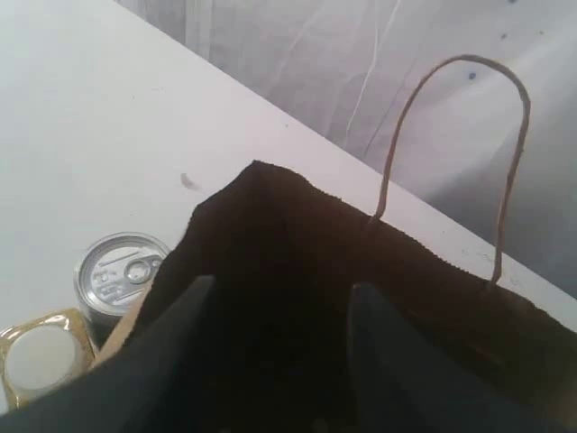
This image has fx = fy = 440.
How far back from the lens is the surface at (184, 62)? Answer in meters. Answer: About 0.736 meters.
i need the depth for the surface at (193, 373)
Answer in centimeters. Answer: 9.0 centimeters or so.
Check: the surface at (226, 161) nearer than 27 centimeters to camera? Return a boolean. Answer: False
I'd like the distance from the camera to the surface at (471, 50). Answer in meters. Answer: Roughly 0.572 meters from the viewpoint.
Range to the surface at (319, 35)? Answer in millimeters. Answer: It's about 680 millimeters away.
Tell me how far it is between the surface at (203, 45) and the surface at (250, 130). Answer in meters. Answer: Looks like 0.263 meters.
